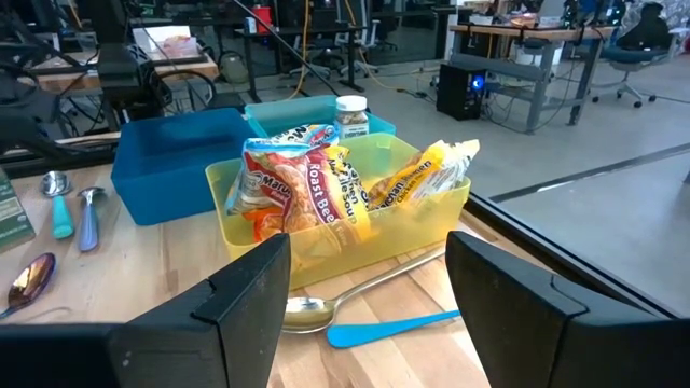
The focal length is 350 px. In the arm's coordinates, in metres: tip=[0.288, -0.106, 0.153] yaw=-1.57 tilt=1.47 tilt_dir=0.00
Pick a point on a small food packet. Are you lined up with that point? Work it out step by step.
Small food packet: pixel (432, 174)
Spot straight below the gripper: below the picture
Offset right in the picture ≈ 0.070 m
Offset up in the picture ≈ 0.214 m
Picture right, in the arm's axes = (cos(yaw), sin(yaw)) = (cos(-1.57), sin(-1.57)) = (0.001, -1.000)
Picture up, in the arm's axes = (-sin(yaw), cos(yaw)) = (1.000, 0.001)
Move = offset right × picture right + offset up × picture up = 0.070 × (0.001, -1.000) + 0.214 × (1.000, 0.001) = (0.214, -0.070) m
Goal = tip + move = (0.288, -0.106) + (0.214, -0.070) = (0.502, -0.176) m
Length of the move = √(0.214² + (-0.070)²) = 0.225 m
Lined up (within 0.02 m)? 0.225 ≥ 0.02, so no
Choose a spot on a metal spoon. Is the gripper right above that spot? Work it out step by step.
Metal spoon: pixel (309, 312)
Spot straight below the gripper: below the picture
Offset right in the picture ≈ -0.046 m
Offset up in the picture ≈ 0.121 m
Picture right, in the arm's axes = (cos(yaw), sin(yaw)) = (cos(-1.57), sin(-1.57)) = (0.001, -1.000)
Picture up, in the arm's axes = (-sin(yaw), cos(yaw)) = (1.000, 0.001)
Move = offset right × picture right + offset up × picture up = -0.046 × (0.001, -1.000) + 0.121 × (1.000, 0.001) = (0.121, 0.046) m
Goal = tip + move = (0.288, -0.106) + (0.121, 0.046) = (0.409, -0.060) m
Length of the move = √(0.121² + 0.046²) = 0.129 m
Lined up (within 0.02 m)? 0.129 ≥ 0.02, so no
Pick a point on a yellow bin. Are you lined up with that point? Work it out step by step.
Yellow bin: pixel (413, 224)
Spot straight below the gripper: below the picture
Offset right in the picture ≈ 0.052 m
Offset up in the picture ≈ 0.209 m
Picture right, in the arm's axes = (cos(yaw), sin(yaw)) = (cos(-1.57), sin(-1.57)) = (0.001, -1.000)
Picture up, in the arm's axes = (-sin(yaw), cos(yaw)) = (1.000, 0.001)
Move = offset right × picture right + offset up × picture up = 0.052 × (0.001, -1.000) + 0.209 × (1.000, 0.001) = (0.209, -0.052) m
Goal = tip + move = (0.288, -0.106) + (0.209, -0.052) = (0.497, -0.158) m
Length of the move = √(0.209² + (-0.052)²) = 0.215 m
Lined up (within 0.02 m)? 0.215 ≥ 0.02, so no
